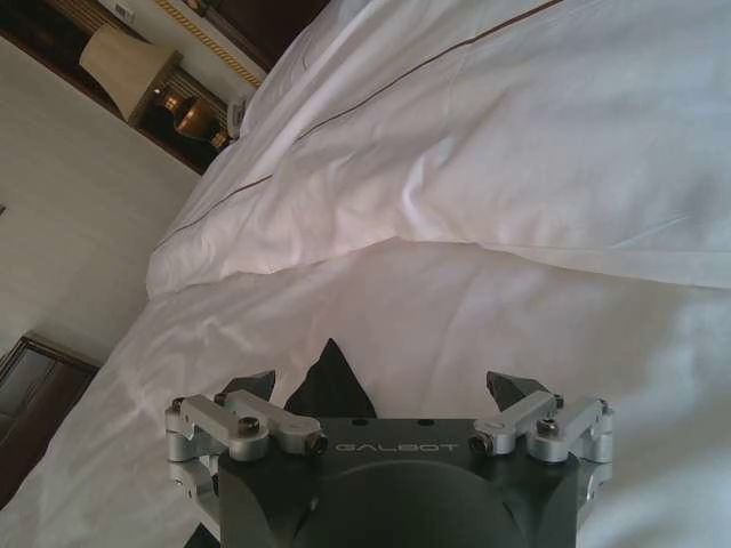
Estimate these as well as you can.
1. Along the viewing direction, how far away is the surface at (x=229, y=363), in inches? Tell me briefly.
In this image, the depth of the surface at (x=229, y=363) is roughly 23.0 in.
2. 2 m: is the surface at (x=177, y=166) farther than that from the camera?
yes
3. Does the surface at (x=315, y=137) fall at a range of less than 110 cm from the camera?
yes
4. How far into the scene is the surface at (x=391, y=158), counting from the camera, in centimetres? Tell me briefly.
The z-distance from the camera to the surface at (x=391, y=158) is 36.4 cm.
